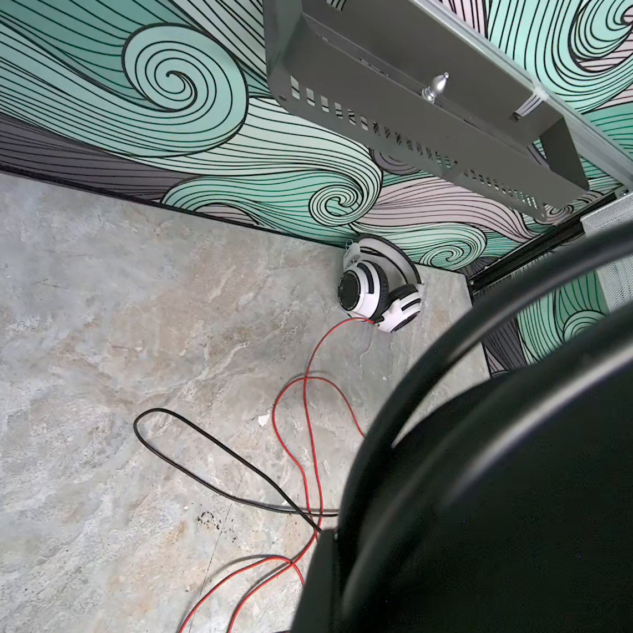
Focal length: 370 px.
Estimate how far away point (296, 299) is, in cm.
65.1
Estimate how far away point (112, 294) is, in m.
0.50
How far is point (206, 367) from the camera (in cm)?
53.4
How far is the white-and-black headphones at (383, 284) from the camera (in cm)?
65.0
